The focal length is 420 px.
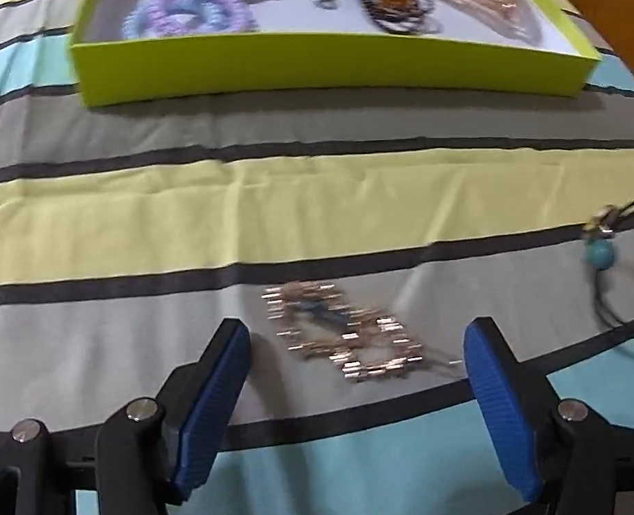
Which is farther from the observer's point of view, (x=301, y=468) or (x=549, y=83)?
(x=549, y=83)

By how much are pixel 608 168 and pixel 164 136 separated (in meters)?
0.23

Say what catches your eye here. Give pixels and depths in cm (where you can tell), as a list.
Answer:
- gold rhinestone hair clip (341, 338): 13.5 cm
- teal bead (599, 256): 14.3 cm
- purple coil tie (197, 8)
- lime-green tray (334, 67): 16.9 cm

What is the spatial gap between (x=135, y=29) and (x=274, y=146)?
4.02 inches

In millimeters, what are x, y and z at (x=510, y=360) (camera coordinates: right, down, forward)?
(46, 26, 93)

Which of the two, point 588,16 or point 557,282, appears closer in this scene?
point 557,282

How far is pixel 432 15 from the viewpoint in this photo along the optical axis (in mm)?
226

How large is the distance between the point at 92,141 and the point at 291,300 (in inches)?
4.17

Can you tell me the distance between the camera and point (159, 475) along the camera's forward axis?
6.8 centimetres

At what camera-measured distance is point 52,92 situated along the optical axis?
16.2 cm

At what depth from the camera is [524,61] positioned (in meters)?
0.18

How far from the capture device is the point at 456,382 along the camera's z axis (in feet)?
0.44

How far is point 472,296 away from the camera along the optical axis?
148mm

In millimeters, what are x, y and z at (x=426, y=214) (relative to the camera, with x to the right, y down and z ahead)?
(43, -17, 161)

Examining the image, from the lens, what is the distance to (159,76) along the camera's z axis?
155 mm

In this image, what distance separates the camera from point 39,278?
0.418 ft

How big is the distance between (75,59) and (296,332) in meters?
0.14

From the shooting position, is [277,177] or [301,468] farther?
[277,177]
